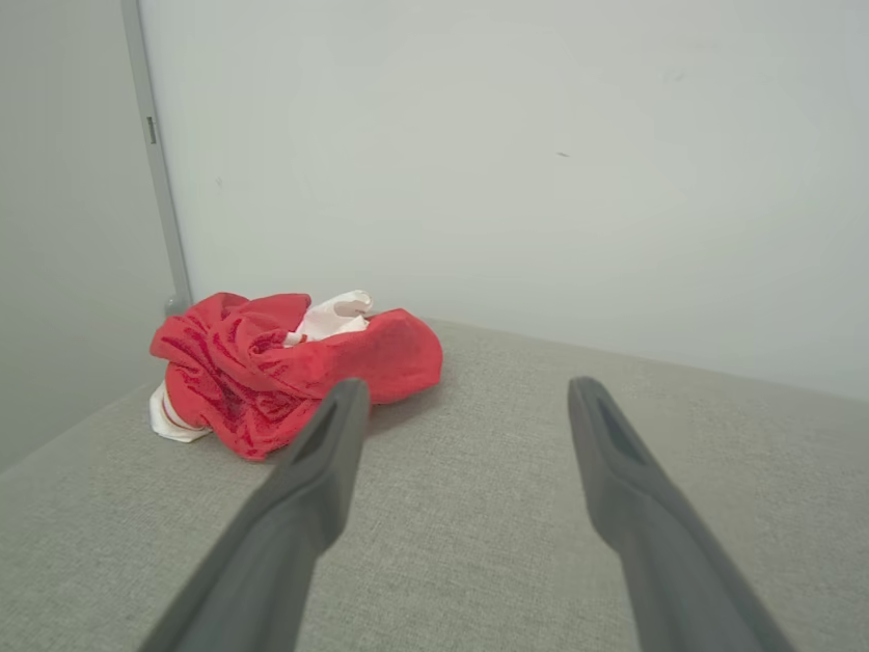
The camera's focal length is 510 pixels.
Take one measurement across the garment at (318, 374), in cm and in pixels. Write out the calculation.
True span ≈ 18.1 cm
Edges: (165, 377), (439, 373)
Span in pixels = √((439 − 165)² + (377 − 373)²) = 274 px
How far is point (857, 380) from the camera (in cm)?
62.5
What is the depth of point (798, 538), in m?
0.278
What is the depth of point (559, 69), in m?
0.577
